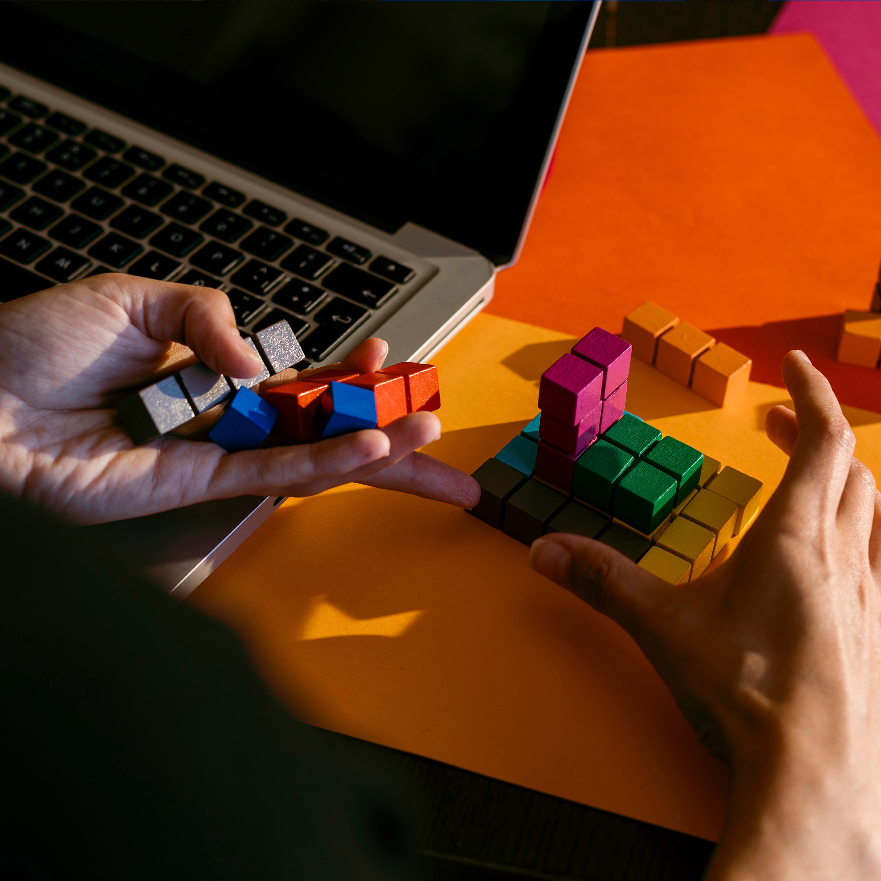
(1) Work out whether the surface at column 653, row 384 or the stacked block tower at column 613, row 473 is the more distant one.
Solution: the surface at column 653, row 384
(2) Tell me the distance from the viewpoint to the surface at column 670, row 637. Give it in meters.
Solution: Depth: 0.337m.
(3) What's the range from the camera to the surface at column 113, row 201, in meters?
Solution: The camera is 0.457m from the surface at column 113, row 201.
